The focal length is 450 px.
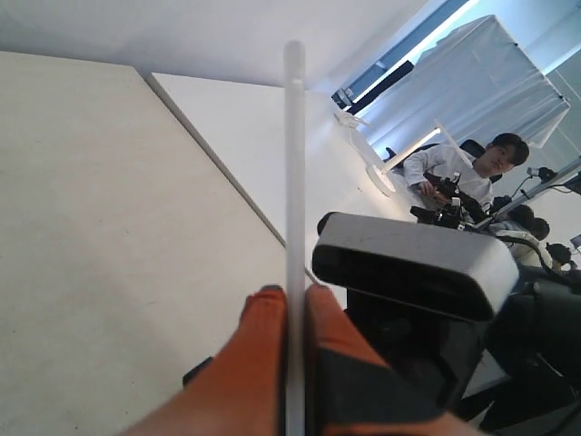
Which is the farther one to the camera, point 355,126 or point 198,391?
point 355,126

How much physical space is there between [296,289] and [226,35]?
0.851 metres

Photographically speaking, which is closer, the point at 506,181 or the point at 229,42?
the point at 229,42

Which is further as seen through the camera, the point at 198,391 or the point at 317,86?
the point at 317,86

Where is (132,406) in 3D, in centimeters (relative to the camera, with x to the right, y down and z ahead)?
(-13.7, 18.3, 39.6)

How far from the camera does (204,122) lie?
31.79 inches

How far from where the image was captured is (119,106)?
2.199ft

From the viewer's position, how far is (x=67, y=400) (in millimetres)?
362

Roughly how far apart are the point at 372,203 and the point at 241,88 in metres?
0.493

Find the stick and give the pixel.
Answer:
(295, 173)

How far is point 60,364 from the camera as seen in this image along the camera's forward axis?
37.4 cm

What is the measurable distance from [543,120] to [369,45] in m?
1.058

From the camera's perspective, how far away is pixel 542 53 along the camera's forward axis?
10.014ft

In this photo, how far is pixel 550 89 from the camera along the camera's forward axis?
6.603 feet

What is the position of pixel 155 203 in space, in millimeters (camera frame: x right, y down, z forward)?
(-176, 7, 591)

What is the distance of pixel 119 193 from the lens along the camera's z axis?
0.552 metres

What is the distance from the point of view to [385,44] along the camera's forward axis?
5.018 ft

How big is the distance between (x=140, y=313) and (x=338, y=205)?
26.02 inches
